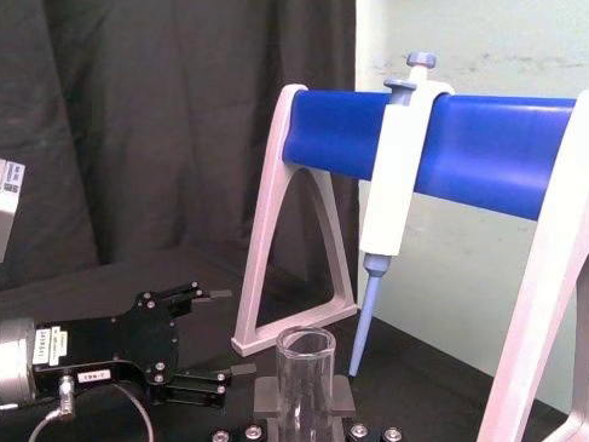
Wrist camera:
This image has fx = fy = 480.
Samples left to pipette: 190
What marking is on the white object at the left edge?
It has a label with a square black-and-white code.

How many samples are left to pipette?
There are 190 samples left to pipette.

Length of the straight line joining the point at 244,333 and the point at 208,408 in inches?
Around 4.0 in, point to point.

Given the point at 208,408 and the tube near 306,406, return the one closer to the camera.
Pretty sure it's the tube near 306,406.

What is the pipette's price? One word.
Unknown

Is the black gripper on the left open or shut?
It is open

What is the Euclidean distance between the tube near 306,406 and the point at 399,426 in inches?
12.7 in or so.

